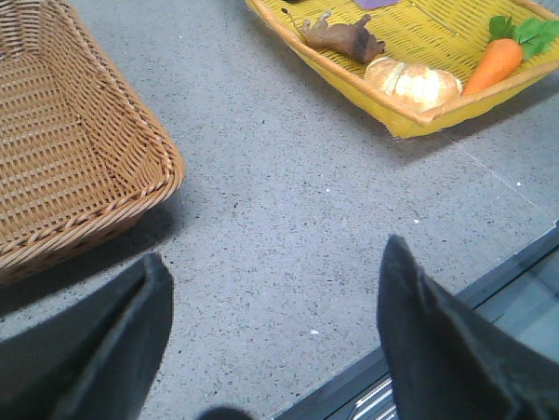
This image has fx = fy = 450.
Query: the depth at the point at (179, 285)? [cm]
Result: About 33.8 cm.
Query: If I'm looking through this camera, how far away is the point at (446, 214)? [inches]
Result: 15.6 in, roughly.
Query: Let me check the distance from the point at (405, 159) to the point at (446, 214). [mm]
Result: The distance is about 71 mm.
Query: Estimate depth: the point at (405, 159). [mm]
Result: Maybe 438 mm.
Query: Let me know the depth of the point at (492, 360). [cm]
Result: Looks like 7.1 cm.
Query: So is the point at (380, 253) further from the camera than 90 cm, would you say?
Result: No.
